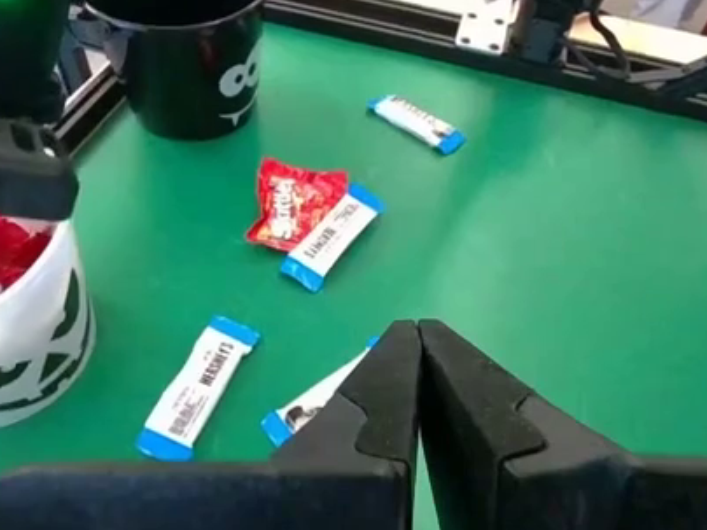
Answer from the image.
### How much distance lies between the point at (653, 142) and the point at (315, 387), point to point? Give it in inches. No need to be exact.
Straight line: 16 in.

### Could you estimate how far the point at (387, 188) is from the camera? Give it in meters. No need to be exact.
About 0.47 m from the camera.

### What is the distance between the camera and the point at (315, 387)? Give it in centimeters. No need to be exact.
Maybe 35 cm.

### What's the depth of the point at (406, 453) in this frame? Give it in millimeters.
Approximately 60 mm.

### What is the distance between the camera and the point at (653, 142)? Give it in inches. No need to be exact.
Approximately 21 in.

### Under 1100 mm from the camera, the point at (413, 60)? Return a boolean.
True

